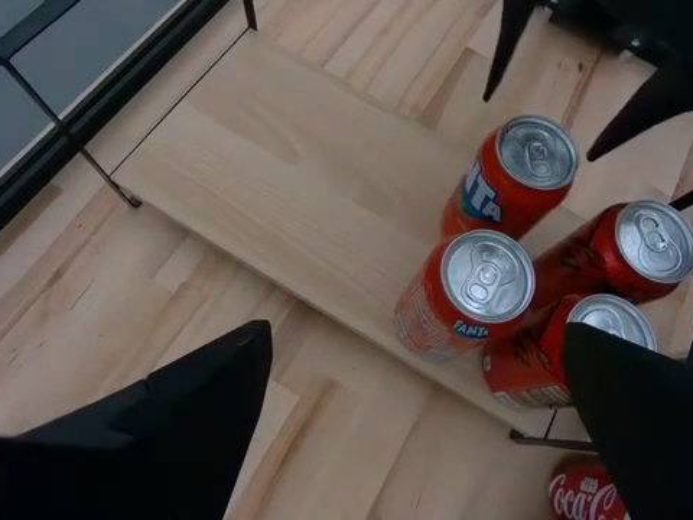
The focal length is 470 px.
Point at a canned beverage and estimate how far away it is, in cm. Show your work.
Position in the image: (517, 181)
Endpoints: (473, 163), (550, 209)
Size in the image = √((550 − 473)² + (209 − 163)²) = 90 px
True size ≈ 5.9 cm
Depth = focal length × true size / size in the image = 470 × 5.9 / 90 = 30.8 cm
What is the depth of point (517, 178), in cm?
28.8
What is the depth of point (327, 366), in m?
0.396
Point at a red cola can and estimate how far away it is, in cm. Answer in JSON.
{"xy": [627, 254], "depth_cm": 27.8}
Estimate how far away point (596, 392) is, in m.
0.093
